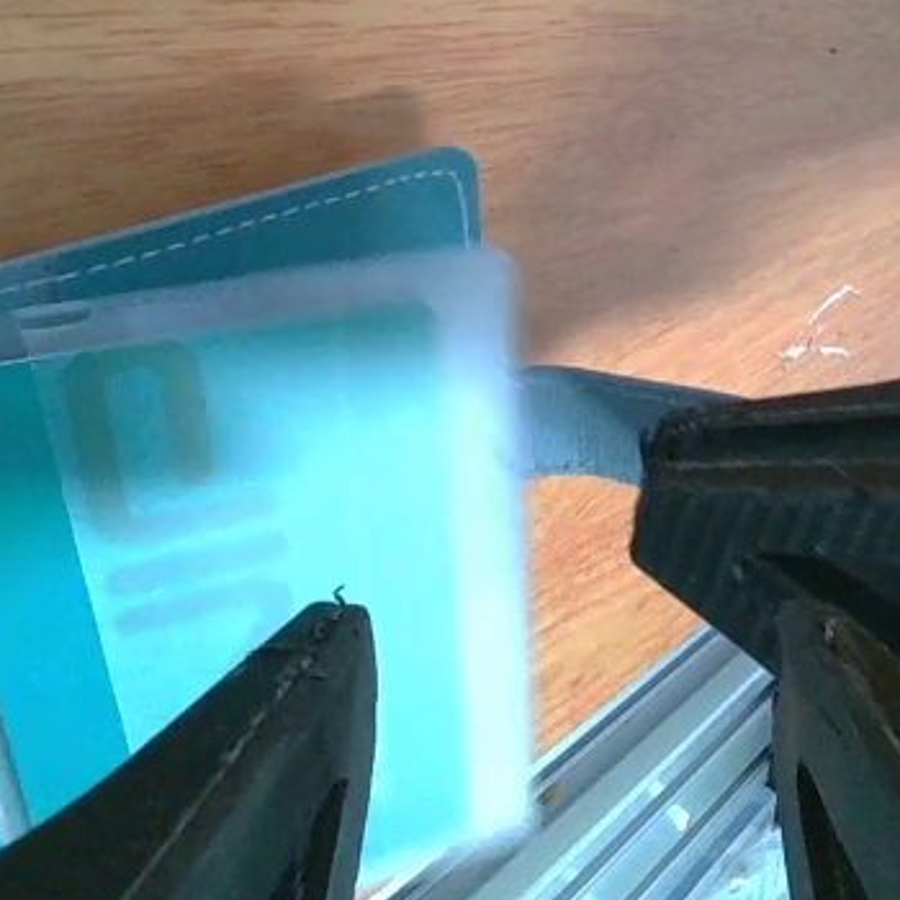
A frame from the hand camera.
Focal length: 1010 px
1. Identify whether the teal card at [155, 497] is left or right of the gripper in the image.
left
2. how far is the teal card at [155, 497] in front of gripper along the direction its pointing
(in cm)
2.1 cm
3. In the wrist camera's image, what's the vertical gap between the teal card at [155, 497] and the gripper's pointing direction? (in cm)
0.3 cm up
